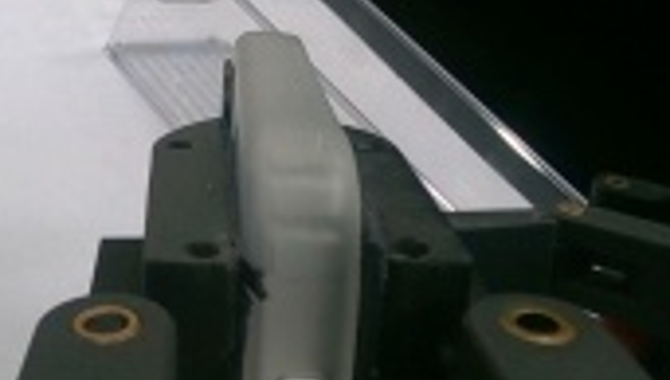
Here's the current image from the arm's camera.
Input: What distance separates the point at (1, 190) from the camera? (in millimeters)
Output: 300 millimetres
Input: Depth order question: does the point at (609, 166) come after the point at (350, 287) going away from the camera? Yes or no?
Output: yes
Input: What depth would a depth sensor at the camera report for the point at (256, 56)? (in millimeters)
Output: 126 millimetres
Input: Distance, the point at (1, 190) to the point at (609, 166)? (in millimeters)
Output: 1003 millimetres
